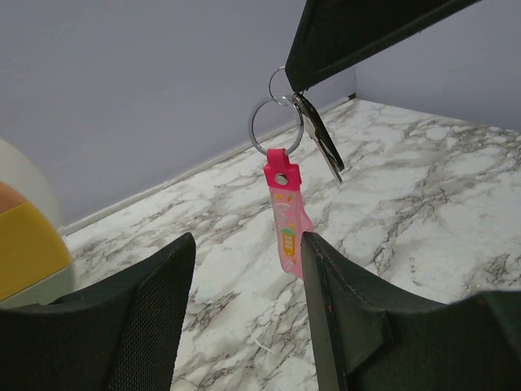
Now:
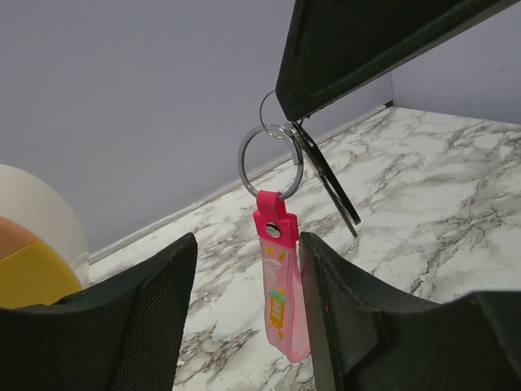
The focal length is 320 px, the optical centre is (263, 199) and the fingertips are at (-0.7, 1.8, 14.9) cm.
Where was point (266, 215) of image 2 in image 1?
[275, 167]
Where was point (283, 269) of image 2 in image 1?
[292, 208]
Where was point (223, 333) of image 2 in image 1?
[205, 297]
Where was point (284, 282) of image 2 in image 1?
[293, 218]
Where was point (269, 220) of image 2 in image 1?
[278, 171]
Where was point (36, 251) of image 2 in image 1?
[24, 212]
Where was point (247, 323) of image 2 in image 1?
[228, 288]
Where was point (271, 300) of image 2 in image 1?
[283, 235]
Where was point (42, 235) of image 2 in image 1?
[30, 199]
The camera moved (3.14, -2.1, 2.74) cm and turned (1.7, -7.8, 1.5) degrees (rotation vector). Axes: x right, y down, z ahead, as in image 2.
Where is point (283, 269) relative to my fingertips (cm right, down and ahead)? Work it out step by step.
Same point in image 1: (292, 208)
Lens distortion: small
Corrected for the turn = (292, 208) rotated by (-1.7, 7.8, -1.5) degrees = (337, 216)
Shift in x = 337 − 283 = 54 px
Pixels from centre = 337 − 263 = 74 px
Depth = (focal length × move right − pixels from centre × move ahead) / shift = (320 × 3.14 − 74 × 2.74) / 54 = (1004.8 − 202.76) / 54 = 802.04 / 54 = 14.9 cm
Right of the camera = (x − centre x) × depth / focal length = (283 − 263) × 14.9 / 320 = 0.9 cm
Down from the camera = (y − centre y) × depth / focal length = (269 − 199) × 14.9 / 320 = 3.3 cm
From the fingertips = (right, down, depth) − fingertips = (0.9, 3.3, 14.9) − (-0.7, 1.8, 14.9) = (1.6, 1.5, 0.0) cm
Between the fingers? yes
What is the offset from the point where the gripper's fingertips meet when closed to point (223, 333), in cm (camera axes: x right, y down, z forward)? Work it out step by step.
Same point in image 1: (205, 297)
Lens distortion: small
Corrected for the turn = (205, 297) rotated by (-1.7, 7.8, -1.5) degrees = (252, 307)
Shift in x = 252 − 223 = 29 px
Pixels from centre = 252 − 263 = -11 px
Depth = (focal length × move right − pixels from centre × move ahead) / shift = (320 × 3.14 − (-11) × 2.74) / 29 = (1004.8 − (-30.14)) / 29 = 1034.94 / 29 = 35.7 cm
Right of the camera = (x − centre x) × depth / focal length = (223 − 263) × 35.7 / 320 = -4.5 cm
Down from the camera = (y − centre y) × depth / focal length = (333 − 199) × 35.7 / 320 = 14.9 cm
From the fingertips = (right, down, depth) − fingertips = (-4.5, 14.9, 35.7) − (-0.7, 1.8, 14.9) = (-3.8, 13.1, 20.8) cm
Between the fingers? no
